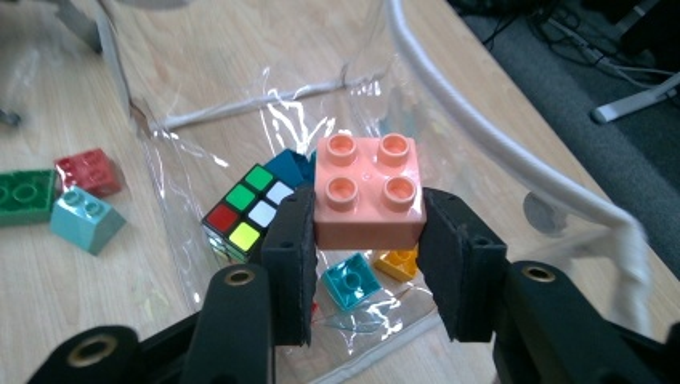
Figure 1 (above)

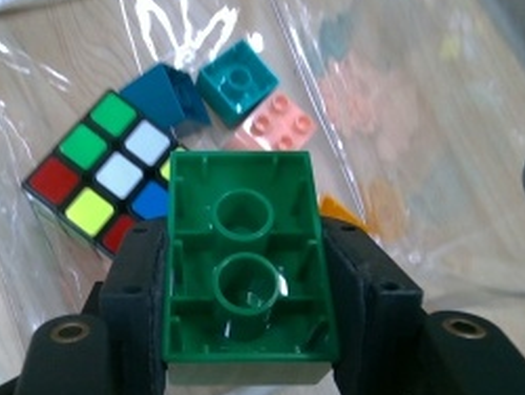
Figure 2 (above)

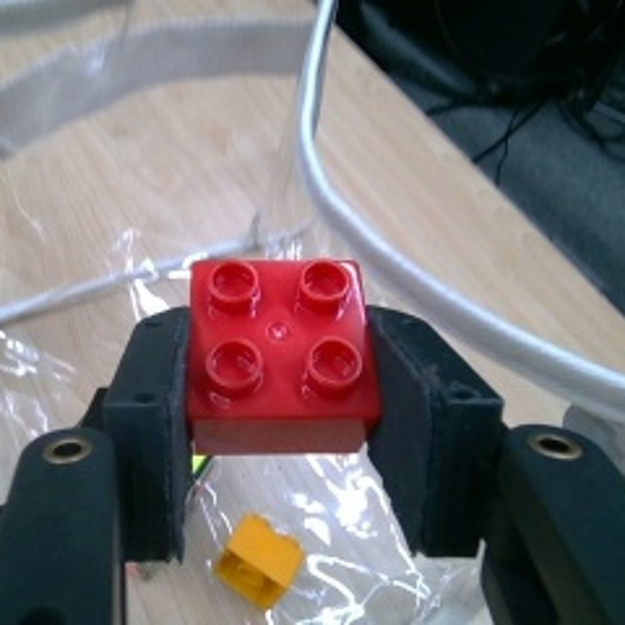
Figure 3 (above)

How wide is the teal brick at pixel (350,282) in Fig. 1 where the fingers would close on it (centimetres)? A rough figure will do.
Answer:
roughly 3 centimetres
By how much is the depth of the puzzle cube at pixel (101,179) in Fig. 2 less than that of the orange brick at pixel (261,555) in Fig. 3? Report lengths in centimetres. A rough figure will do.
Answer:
6 centimetres
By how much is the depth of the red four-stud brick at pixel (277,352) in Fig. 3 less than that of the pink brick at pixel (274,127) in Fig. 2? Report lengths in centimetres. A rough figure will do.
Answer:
15 centimetres
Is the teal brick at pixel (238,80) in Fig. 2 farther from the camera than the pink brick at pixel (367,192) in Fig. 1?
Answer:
yes
